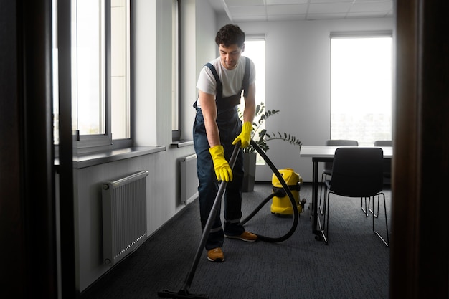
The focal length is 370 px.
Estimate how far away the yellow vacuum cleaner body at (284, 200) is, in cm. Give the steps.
Edge pixels: (286, 168), (286, 215)
Real size ≈ 39.8 cm
Size in the image = 215 − 168 = 47 px
Depth = focal length × real size ÷ size in the image = 370 × 39.8 ÷ 47 = 313.3 cm
